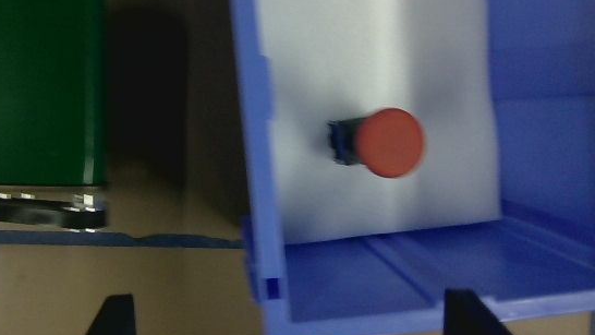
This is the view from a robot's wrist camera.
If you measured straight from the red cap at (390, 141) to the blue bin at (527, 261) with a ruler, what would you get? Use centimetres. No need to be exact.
That's roughly 11 cm.

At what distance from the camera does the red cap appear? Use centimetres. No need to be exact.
Approximately 30 cm.

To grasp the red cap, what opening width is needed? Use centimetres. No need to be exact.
Just about 4 cm.

